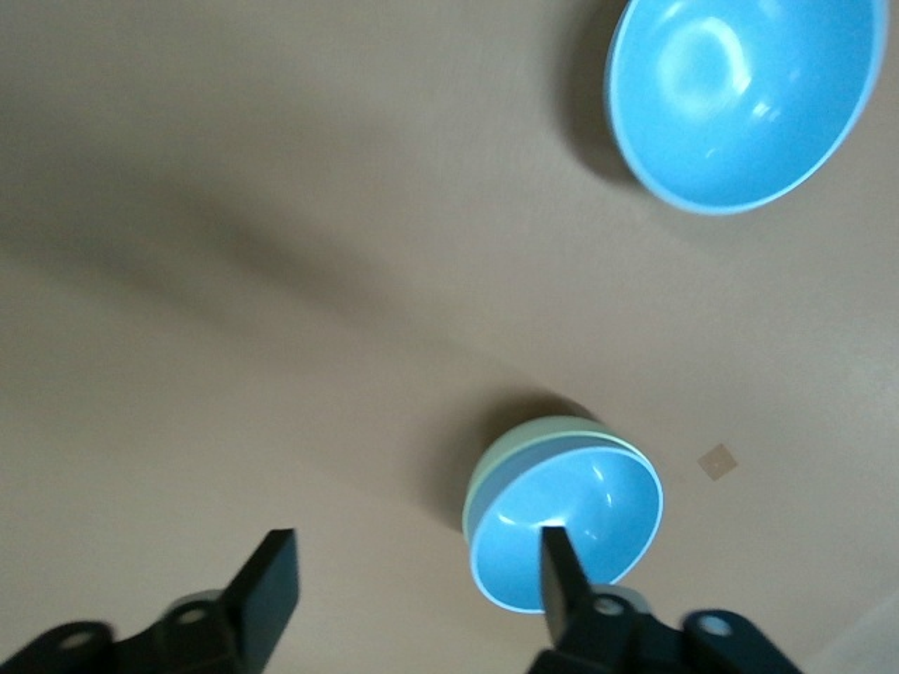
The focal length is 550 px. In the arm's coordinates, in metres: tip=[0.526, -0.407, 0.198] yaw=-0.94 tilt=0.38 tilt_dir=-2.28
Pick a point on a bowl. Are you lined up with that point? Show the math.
Bowl: pixel (735, 97)
Where the gripper would land: (406, 301)
Offset right in the image ≈ 0.189 m
Offset up in the image ≈ 0.116 m
Image right, in the arm's axes = (cos(yaw), sin(yaw)) = (cos(-0.94), sin(-0.94)) = (0.590, -0.808)
Image up, in the arm's axes = (-sin(yaw), cos(yaw)) = (0.808, 0.590)
Move = offset right × image right + offset up × image up = 0.189 × (0.590, -0.808) + 0.116 × (0.808, 0.590) = (0.205, -0.084) m
Goal = tip + move = (0.526, -0.407) + (0.205, -0.084) = (0.731, -0.491) m
Length of the move = √(0.205² + (-0.084)²) = 0.222 m
Lined up (within 0.02 m)? 0.222 ≥ 0.02, so no
